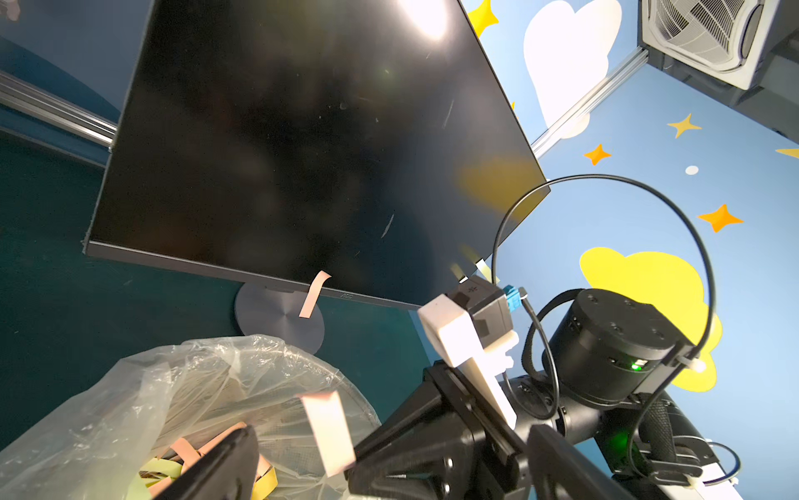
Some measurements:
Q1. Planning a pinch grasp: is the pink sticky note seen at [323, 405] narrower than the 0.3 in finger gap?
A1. no

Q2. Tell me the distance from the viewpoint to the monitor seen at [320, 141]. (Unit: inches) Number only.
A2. 11

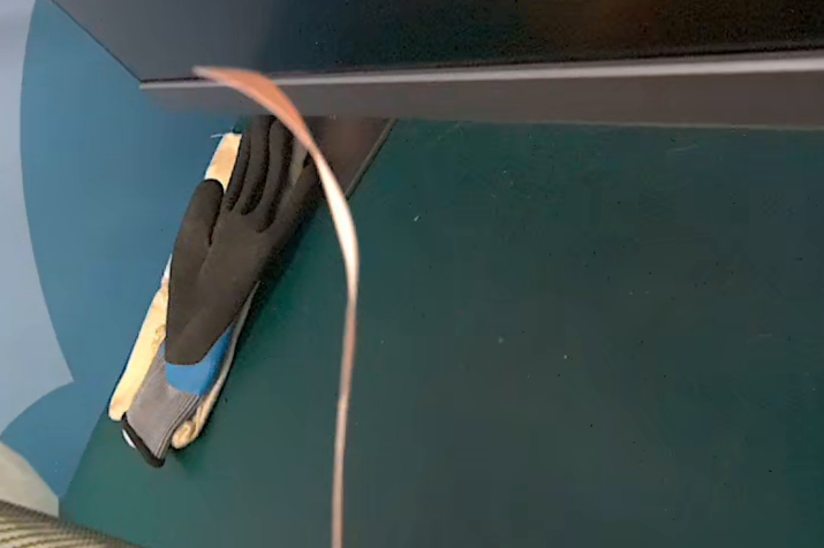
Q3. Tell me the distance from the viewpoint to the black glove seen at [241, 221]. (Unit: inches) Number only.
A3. 23

